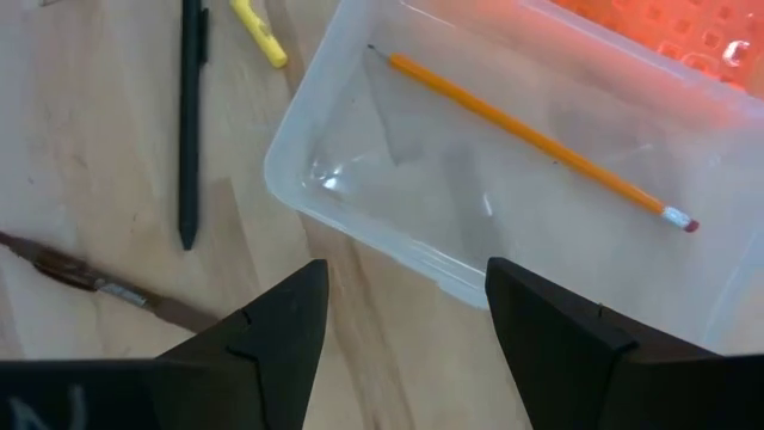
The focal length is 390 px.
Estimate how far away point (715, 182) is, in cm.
20.4
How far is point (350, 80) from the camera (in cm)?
20.2
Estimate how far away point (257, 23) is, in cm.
20.5
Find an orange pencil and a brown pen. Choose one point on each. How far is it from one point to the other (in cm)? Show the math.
Orange pencil: pixel (555, 149), depth ≈ 20.2 cm
Brown pen: pixel (60, 266), depth ≈ 20.4 cm
Offset in the image plane ≈ 26.8 cm
Depth offset = 20.4 − 20.2 = 0.2 cm
Distance = √(offset in the image plane² + depth offset²) = √(26.8² + 0.2²) = 26.8 cm
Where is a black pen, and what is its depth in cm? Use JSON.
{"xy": [189, 99], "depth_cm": 20.6}
